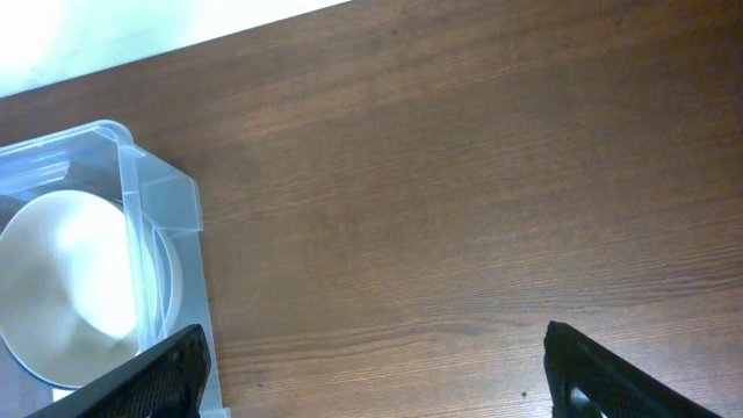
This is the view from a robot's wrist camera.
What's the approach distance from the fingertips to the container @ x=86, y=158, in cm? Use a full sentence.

The approach depth from the fingertips to the container is about 29.4 centimetres.

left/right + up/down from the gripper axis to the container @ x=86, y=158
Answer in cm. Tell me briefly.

Go 29.0 centimetres to the left and 4.1 centimetres down.

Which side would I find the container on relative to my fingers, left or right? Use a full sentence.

Aligning the TCP with the container requires a shift to the left.

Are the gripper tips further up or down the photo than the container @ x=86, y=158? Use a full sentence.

In the photo, the gripper tips appear further down.

